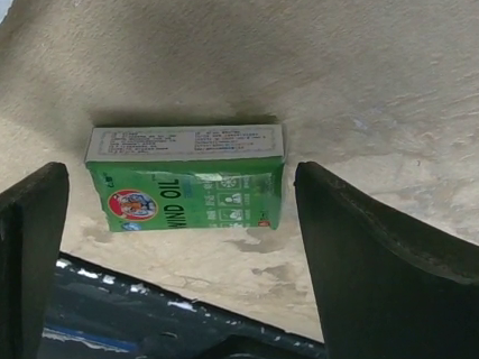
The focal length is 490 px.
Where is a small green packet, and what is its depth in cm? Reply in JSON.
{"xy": [182, 177], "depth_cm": 13.7}
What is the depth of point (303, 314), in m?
0.25
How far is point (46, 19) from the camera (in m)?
0.12
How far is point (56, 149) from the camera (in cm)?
15.8
